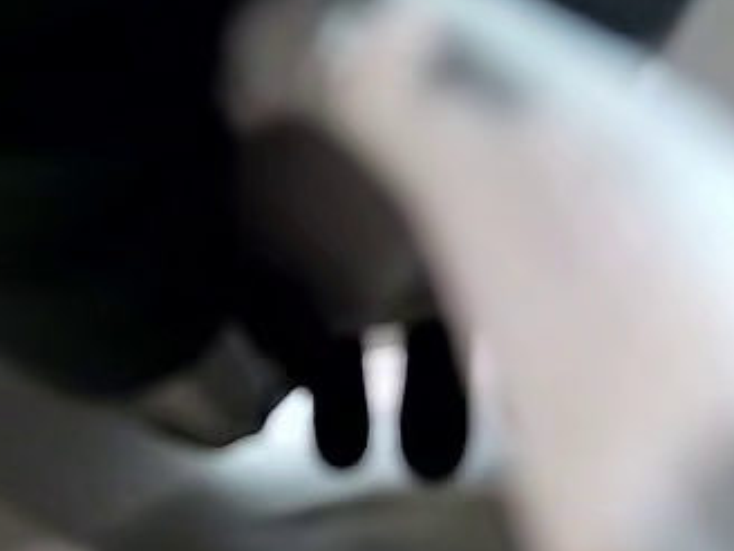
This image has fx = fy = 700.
**Question:** Say the depth of the surface at 296,86. In mm, please. No need to be exact.
**Answer:** 64

**Question:** Say the depth of the surface at 289,478. In mm, please. No need to be exact.
**Answer:** 125

**Question:** Say the depth of the surface at 634,500. In mm, please. No need to be exact.
**Answer:** 47

**Question:** Say the depth of the surface at 383,213. In mm, please. No need to be exact.
**Answer:** 77

**Question:** Say the depth of the surface at 350,148. In mm, please. No need to be exact.
**Answer:** 65

**Question:** Say the depth of the surface at 591,14. In mm, please. No need to be exact.
**Answer:** 80

**Question:** How far off is the surface at 643,16 from whoever took this picture (mm)? No need to be exact.
**Answer:** 84

